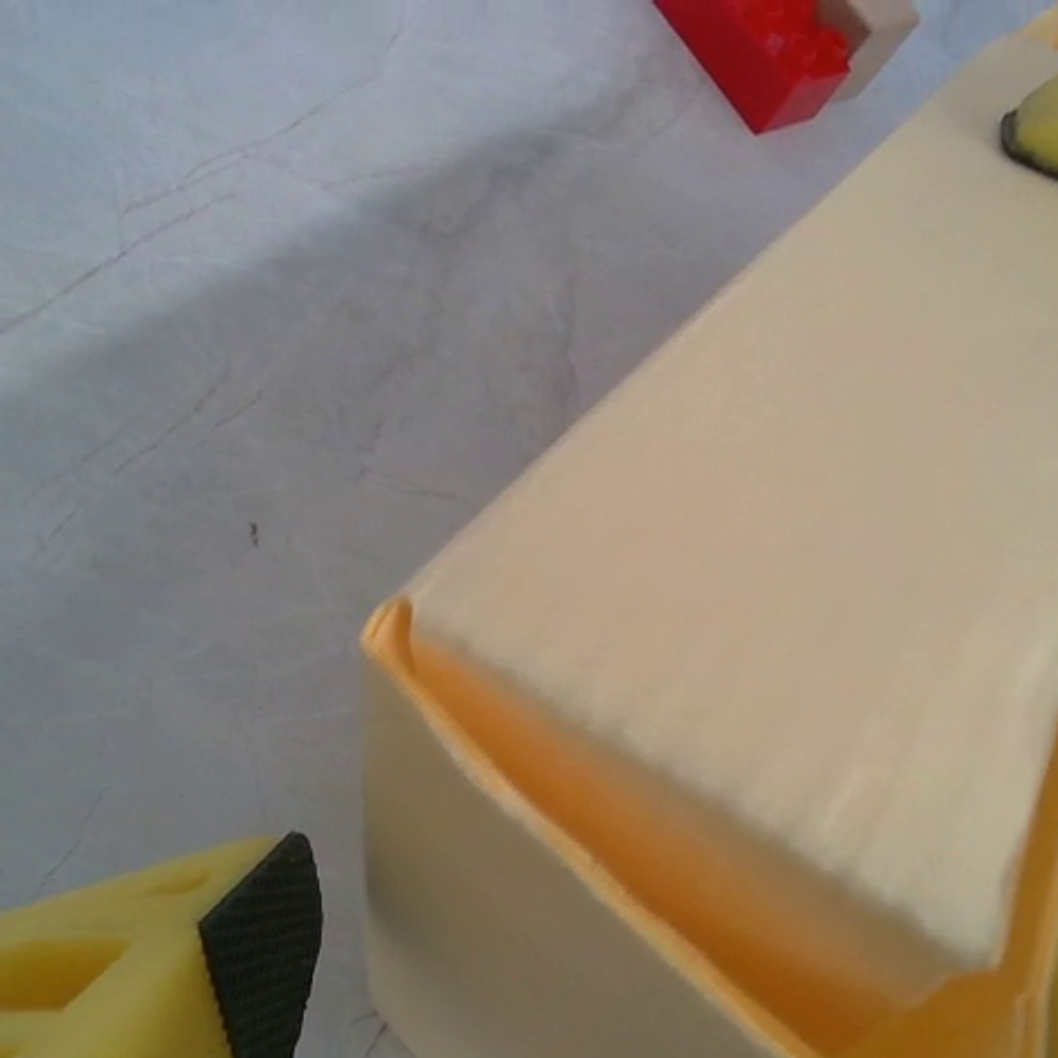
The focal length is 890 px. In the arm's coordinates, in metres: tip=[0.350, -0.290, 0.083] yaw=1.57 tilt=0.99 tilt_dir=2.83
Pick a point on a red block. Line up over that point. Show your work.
Red block: at (764, 50)
Where the gripper would land: (606, 883)
Error right in the picture ~ 0.070 m
Error up in the picture ~ 0.230 m
Picture right, in the arm's axes = (cos(yaw), sin(yaw)) = (cos(1.57), sin(1.57)) = (0.001, 1.000)
Picture up, in the arm's axes = (-sin(yaw), cos(yaw)) = (-1.000, 0.001)
Move = error right * picture right + error up * picture up = 0.070 * (0.001, 1.000) + 0.230 * (-1.000, 0.001) = (-0.230, 0.070) m
New position = tip + move = (0.350, -0.290) + (-0.230, 0.070) = (0.120, -0.220) m
Length of the move = sqrt((-0.230)**2 + 0.070**2) = 0.240 m
Lined up before moving (within 0.02 m)? 0.240 >= 0.02, so no
